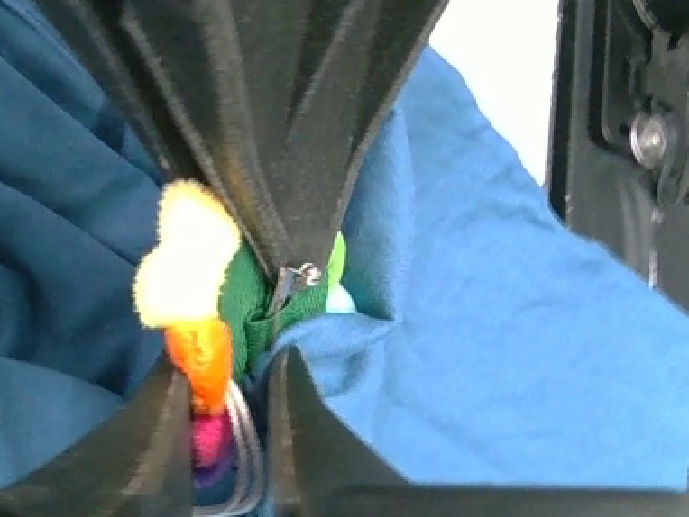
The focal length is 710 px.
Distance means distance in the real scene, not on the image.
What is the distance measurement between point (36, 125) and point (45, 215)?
0.03 metres

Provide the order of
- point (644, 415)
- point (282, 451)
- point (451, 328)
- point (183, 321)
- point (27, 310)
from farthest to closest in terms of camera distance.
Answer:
point (644, 415) → point (451, 328) → point (27, 310) → point (183, 321) → point (282, 451)

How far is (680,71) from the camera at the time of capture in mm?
406

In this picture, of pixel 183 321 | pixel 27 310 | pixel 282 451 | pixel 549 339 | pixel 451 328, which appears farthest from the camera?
pixel 549 339

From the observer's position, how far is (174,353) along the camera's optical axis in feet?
0.40

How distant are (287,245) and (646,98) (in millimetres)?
312

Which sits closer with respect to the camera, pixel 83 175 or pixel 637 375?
pixel 83 175

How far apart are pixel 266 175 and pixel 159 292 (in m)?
0.03

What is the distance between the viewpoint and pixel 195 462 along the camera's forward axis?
11.9cm

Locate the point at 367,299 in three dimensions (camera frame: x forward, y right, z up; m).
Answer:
(0.174, 0.005, -0.010)

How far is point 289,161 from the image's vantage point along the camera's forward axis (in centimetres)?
12.6

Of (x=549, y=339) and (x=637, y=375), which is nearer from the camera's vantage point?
(x=549, y=339)

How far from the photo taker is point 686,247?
1.317 feet

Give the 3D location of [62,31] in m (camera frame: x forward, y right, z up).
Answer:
(0.112, -0.046, 0.037)

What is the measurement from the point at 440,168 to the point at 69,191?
0.15 m

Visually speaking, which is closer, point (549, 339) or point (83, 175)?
point (83, 175)

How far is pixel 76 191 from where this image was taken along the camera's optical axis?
20.1 centimetres

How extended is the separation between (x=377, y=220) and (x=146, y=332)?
8.0cm

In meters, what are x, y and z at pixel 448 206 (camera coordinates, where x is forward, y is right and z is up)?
(0.299, 0.042, 0.022)

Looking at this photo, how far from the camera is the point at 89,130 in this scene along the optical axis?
216 mm

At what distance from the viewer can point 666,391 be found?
0.37 m

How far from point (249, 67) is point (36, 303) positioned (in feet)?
0.40

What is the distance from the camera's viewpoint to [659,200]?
0.39 metres
